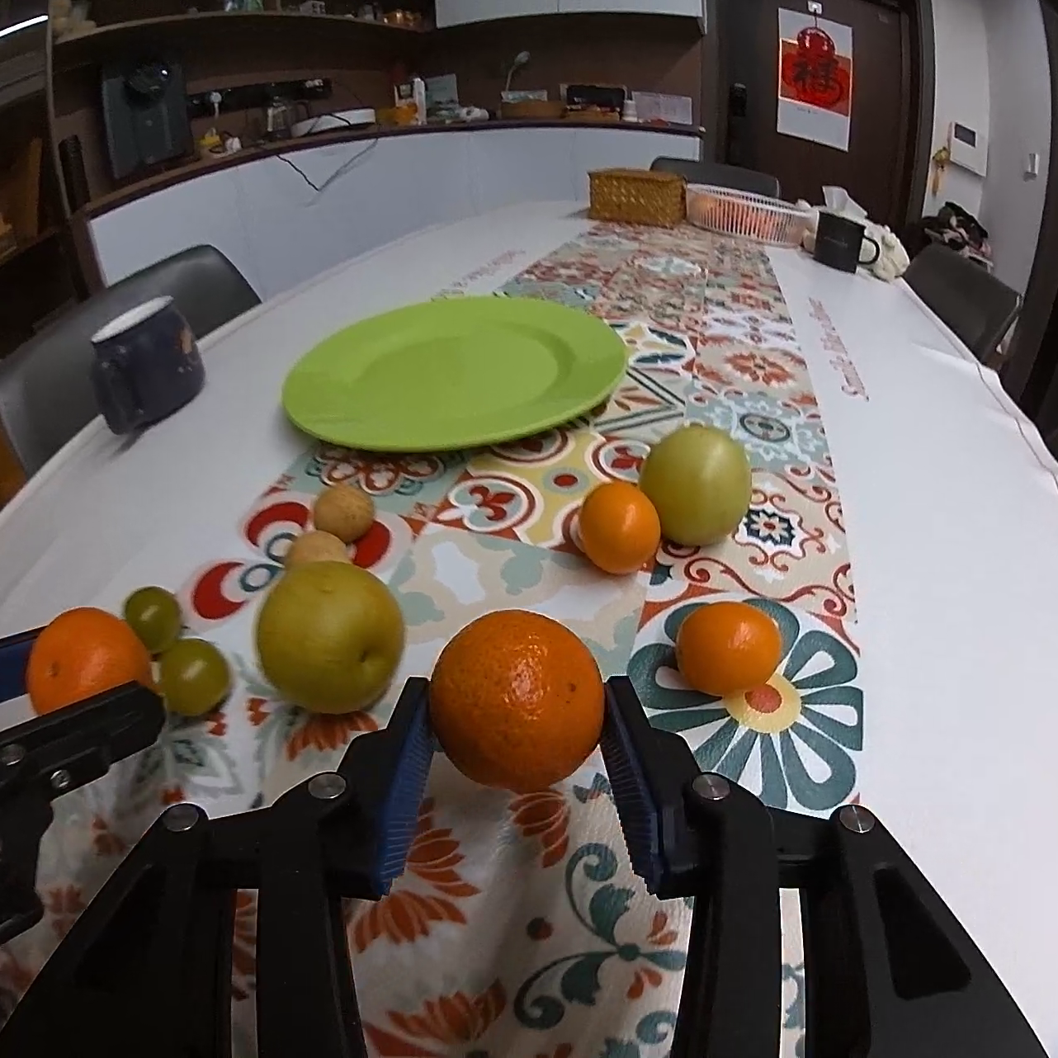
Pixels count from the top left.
As the crow flies, the large yellow-green fruit at (x=696, y=474) to the wicker box at (x=626, y=196) is 81.0 cm.
Width-wise, the small orange at (x=517, y=687) comes in at 3.7 cm.
Comparing the large yellow-green fruit at (x=696, y=474) and the small orange at (x=517, y=687), the smaller distance from the camera belongs to the small orange.
